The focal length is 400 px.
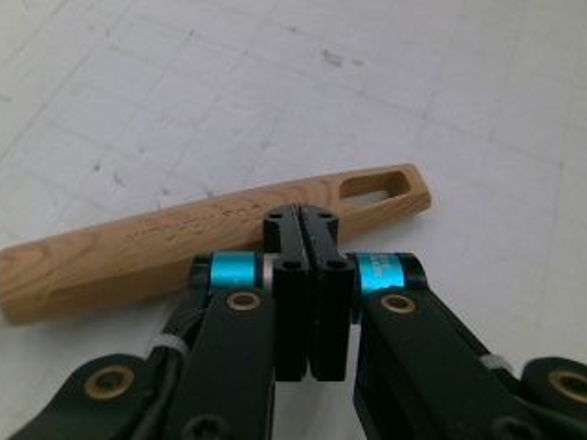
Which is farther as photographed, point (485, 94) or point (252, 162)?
point (485, 94)

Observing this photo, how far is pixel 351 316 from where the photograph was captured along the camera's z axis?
7.5cm

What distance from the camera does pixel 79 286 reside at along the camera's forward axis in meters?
0.094

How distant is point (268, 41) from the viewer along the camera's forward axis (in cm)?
15.6

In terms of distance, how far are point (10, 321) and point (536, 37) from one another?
0.692ft

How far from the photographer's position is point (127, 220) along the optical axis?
10.3 centimetres

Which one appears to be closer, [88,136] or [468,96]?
[88,136]

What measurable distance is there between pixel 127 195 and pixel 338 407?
0.289ft

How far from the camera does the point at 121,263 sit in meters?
0.097

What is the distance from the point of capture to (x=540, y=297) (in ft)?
0.404

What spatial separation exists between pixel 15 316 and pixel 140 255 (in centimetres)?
3.3

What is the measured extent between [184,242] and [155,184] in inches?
1.65

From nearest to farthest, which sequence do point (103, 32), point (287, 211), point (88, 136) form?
point (287, 211), point (88, 136), point (103, 32)

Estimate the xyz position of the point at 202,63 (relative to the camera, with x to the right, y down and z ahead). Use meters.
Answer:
(-0.035, -0.060, 0.149)

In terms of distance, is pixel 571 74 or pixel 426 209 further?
pixel 571 74

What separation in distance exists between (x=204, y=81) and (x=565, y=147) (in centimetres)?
13.1

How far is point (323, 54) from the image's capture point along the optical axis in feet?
0.512

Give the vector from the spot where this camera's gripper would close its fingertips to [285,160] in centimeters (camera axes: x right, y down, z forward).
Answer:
(-0.3, -2.8, 2.0)

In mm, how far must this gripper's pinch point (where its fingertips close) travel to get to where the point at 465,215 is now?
59

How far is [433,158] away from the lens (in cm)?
14.1

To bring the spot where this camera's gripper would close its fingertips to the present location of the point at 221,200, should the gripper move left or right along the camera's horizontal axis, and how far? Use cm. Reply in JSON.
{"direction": "left", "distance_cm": 1.8}

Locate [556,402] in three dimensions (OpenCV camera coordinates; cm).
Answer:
(3.2, 2.3, 5.2)

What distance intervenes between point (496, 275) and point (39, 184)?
0.477 ft

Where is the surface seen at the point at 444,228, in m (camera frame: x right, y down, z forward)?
(0.047, 0.003, 0.130)

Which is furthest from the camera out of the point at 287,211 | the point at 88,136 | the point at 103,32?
the point at 103,32

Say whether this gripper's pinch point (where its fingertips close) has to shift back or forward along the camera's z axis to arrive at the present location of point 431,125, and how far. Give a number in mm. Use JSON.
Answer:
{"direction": "forward", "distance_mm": 33}

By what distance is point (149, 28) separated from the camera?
154 millimetres
